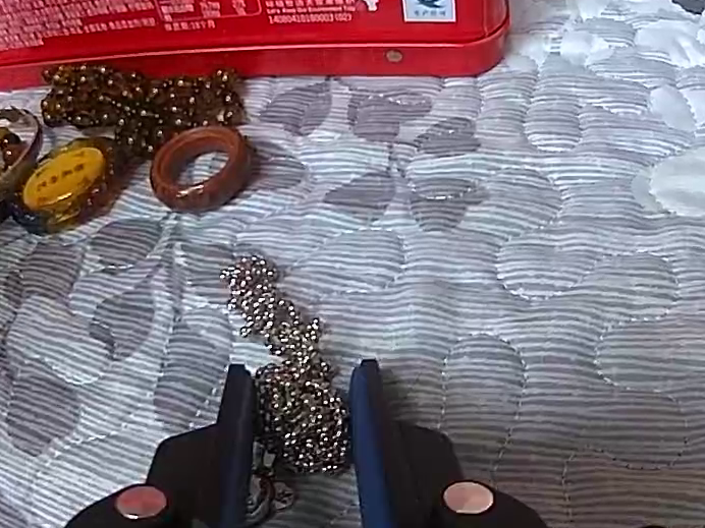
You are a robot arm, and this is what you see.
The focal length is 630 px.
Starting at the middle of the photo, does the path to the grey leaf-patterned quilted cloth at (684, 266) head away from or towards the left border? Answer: away from
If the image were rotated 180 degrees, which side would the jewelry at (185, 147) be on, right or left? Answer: right
